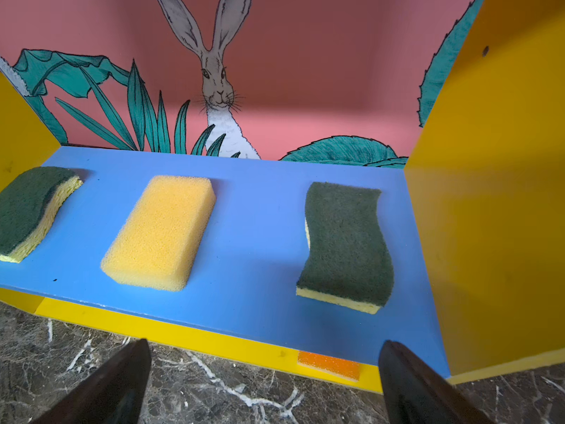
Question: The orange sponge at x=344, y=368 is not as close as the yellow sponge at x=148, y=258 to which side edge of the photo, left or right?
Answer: left

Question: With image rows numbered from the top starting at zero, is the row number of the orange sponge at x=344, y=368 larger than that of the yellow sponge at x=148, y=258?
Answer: yes

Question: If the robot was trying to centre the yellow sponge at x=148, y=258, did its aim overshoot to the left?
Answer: no

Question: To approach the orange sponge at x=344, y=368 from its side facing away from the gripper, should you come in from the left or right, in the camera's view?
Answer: right

